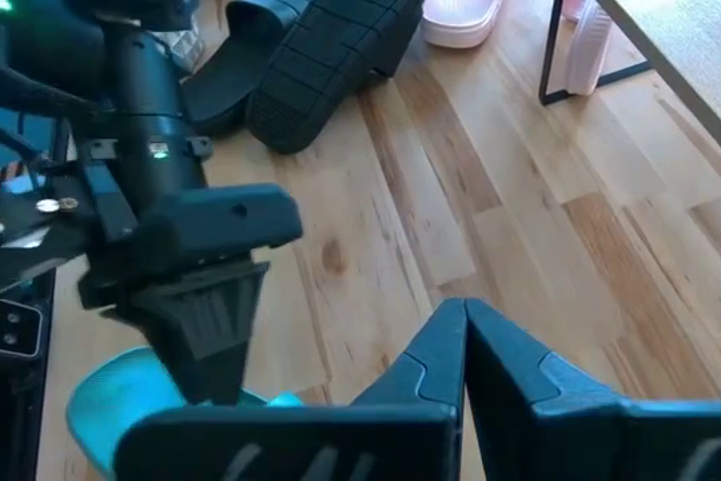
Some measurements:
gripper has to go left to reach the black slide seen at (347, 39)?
Yes.

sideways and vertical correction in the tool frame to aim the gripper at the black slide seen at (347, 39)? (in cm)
8.7 to the left and 9.3 up

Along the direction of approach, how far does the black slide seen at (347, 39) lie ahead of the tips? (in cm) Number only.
36.3

